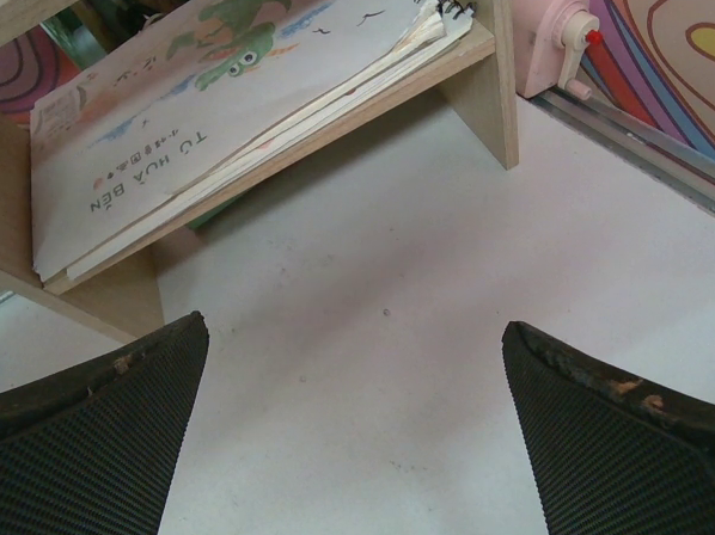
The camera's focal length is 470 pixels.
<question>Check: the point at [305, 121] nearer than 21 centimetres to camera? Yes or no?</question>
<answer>No.</answer>
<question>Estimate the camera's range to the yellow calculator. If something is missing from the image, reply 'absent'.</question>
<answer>absent</answer>
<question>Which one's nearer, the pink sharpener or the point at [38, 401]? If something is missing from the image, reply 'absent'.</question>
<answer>That would be the point at [38, 401].</answer>
